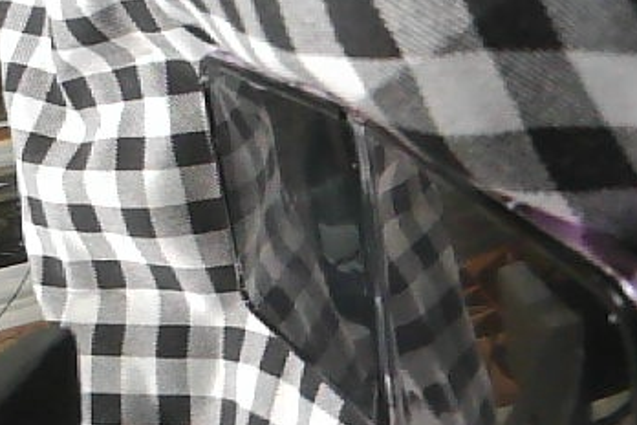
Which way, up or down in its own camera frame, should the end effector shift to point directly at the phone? up
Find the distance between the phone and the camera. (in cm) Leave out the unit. 9.8
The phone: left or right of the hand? right
